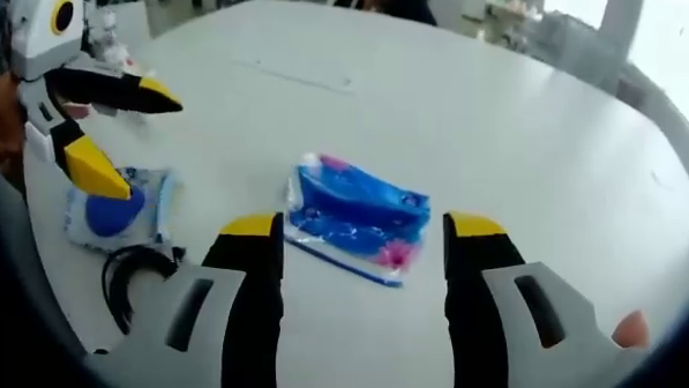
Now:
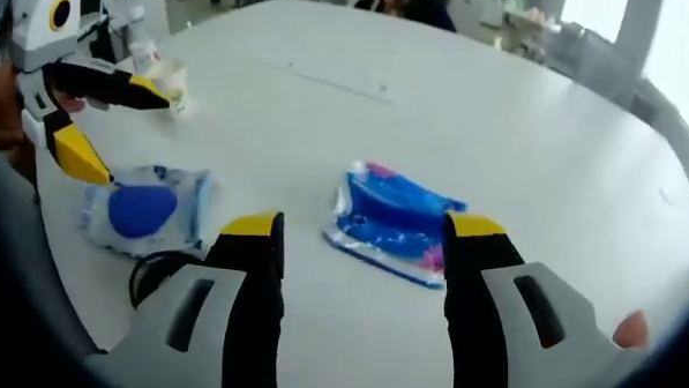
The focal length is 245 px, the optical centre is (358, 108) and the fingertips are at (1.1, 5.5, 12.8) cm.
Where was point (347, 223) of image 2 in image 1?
[300, 218]
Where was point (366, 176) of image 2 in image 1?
[320, 169]
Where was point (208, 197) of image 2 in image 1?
[171, 194]
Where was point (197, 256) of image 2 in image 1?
[157, 250]
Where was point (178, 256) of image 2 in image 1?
[142, 250]
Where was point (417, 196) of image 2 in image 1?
[374, 190]
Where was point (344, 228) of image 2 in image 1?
[297, 222]
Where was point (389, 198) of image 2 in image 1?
[342, 191]
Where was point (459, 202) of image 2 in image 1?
[421, 195]
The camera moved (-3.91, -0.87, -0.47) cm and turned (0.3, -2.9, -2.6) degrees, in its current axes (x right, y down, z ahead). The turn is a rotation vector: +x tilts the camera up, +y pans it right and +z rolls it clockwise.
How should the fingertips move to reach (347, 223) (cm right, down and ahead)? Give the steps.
In image 1: (300, 218)
Lens distortion: too large to triangulate
Estimated depth: about 22.1 cm
Right of the camera: about -1.1 cm
Down from the camera: about 11.2 cm
Offset = (right, down, depth) - fingertips = (-1.1, 11.2, 22.1) - (1.1, 5.5, 12.8) = (-2.2, 5.7, 9.3) cm
Between the fingers? no
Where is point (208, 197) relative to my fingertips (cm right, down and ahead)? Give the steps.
In image 1: (171, 194)
Lens distortion: too large to triangulate
Estimated depth: about 22.5 cm
Right of the camera: about -16.9 cm
Down from the camera: about 10.1 cm
Offset = (right, down, depth) - fingertips = (-16.9, 10.1, 22.5) - (1.1, 5.5, 12.8) = (-18.0, 4.6, 9.7) cm
Between the fingers? no
